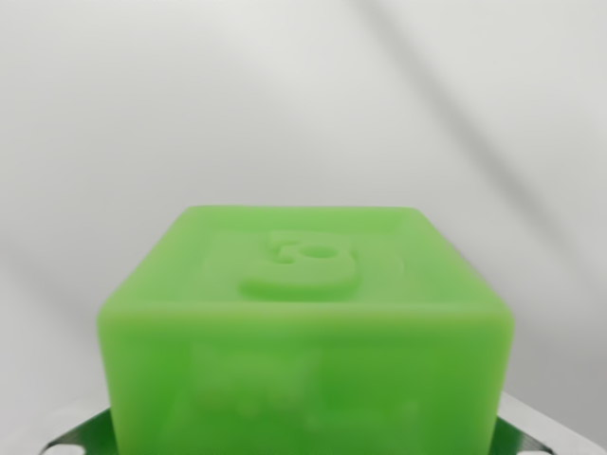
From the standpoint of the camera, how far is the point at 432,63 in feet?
0.413

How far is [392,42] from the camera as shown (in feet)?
0.408

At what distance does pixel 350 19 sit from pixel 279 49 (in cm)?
2.0

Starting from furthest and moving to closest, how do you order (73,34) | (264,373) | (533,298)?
(533,298) > (73,34) > (264,373)

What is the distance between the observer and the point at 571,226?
13.9 centimetres

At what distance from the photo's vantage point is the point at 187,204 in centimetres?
13.7

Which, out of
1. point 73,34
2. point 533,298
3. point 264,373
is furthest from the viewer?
point 533,298

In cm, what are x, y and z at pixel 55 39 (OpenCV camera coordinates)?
(-6.6, -4.9, 12.4)

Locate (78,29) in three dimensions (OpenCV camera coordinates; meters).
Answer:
(-0.059, -0.051, 0.124)

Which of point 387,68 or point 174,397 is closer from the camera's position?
point 174,397

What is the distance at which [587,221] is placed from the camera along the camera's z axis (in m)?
0.139

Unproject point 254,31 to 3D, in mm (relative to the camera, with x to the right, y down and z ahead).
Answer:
(-14, -51, 124)

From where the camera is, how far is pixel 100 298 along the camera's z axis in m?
0.145

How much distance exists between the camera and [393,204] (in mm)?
137

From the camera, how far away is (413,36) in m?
0.124

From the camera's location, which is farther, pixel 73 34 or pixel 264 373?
pixel 73 34

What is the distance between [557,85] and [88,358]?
0.158 metres

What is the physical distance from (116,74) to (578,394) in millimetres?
168

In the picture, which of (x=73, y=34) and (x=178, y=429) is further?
(x=73, y=34)

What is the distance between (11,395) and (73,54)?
109mm

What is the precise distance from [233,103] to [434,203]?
2.45 inches

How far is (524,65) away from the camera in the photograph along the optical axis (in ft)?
0.414

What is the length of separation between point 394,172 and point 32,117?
9.9 centimetres
